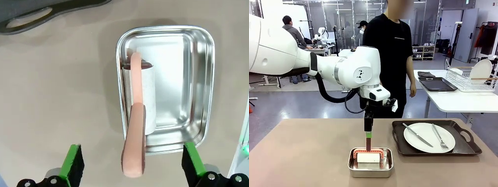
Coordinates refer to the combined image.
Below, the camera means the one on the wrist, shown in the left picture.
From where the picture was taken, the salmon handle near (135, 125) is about 0.17 metres away.
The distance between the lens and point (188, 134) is 0.28 metres.
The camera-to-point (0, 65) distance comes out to 0.27 metres.
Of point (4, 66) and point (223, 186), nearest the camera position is point (223, 186).
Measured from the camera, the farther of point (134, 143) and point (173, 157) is point (173, 157).
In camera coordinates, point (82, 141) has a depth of 0.32 metres.
